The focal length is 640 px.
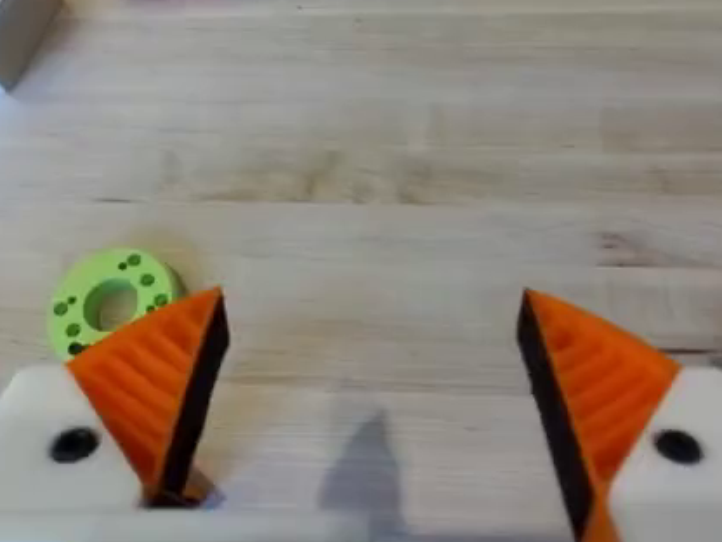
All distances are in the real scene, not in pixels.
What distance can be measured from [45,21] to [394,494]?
0.499 metres

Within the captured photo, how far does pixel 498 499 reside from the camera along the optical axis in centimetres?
37.6

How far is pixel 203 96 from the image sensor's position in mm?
518

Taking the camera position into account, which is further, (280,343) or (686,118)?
(686,118)

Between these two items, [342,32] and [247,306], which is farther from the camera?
[342,32]

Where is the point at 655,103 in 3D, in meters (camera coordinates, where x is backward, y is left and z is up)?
(-0.480, -0.222, 0.126)

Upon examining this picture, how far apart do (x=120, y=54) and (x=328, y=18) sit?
18.1cm

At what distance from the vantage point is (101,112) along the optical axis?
52.1 cm

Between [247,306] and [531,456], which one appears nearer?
[531,456]

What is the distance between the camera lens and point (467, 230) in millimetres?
450

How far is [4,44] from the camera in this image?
1.718ft

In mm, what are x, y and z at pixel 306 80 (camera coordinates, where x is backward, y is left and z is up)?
(-516, 44, 154)

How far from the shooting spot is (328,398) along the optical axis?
1.342 feet

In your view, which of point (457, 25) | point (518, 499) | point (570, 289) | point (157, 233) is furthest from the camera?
point (457, 25)

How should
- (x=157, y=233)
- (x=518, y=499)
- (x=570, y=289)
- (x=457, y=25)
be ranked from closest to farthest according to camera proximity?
(x=518, y=499), (x=570, y=289), (x=157, y=233), (x=457, y=25)

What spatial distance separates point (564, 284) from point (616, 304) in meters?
0.035

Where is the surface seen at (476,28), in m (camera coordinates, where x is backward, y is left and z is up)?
(-0.524, -0.095, 0.199)

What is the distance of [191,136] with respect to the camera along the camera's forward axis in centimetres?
50.3

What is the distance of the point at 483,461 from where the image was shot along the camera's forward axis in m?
0.386

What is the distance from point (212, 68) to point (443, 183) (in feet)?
0.724

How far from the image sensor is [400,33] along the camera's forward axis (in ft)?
1.732

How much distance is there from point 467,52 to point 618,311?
0.788ft

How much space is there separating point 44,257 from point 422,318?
11.09 inches
